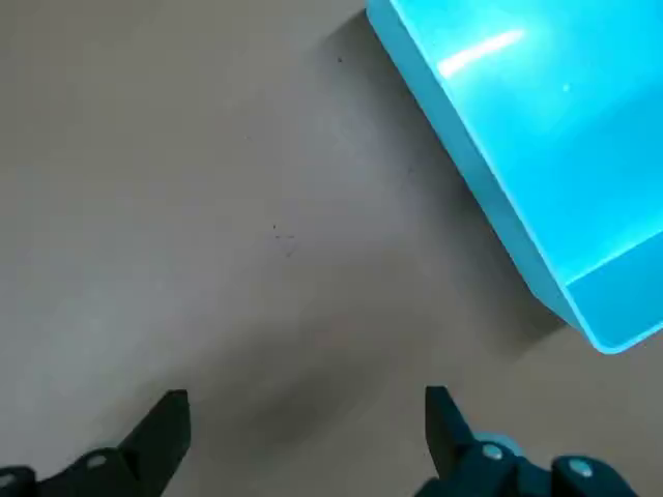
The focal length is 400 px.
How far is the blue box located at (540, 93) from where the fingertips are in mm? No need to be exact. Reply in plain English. 321 mm from the fingertips.
